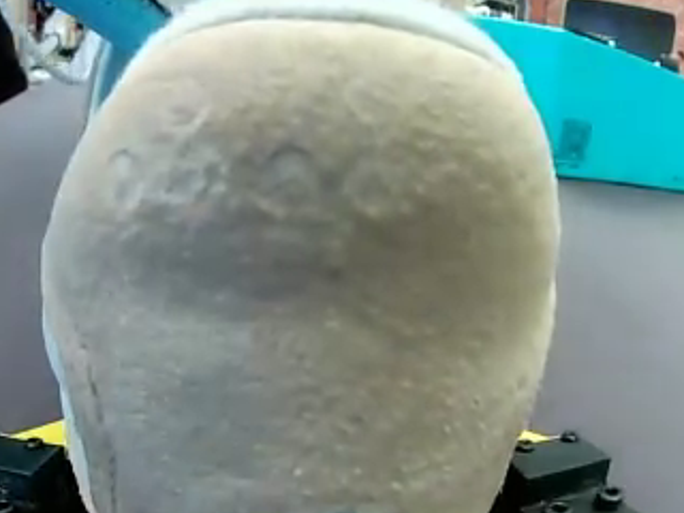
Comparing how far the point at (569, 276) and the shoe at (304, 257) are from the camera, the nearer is the shoe at (304, 257).
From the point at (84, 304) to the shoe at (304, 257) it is 2.9 cm.
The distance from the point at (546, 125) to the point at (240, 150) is 41.2 cm.
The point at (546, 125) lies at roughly 38.4 cm from the camera.
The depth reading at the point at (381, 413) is 5.0 cm.
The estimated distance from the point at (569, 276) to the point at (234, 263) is 24.8 cm.
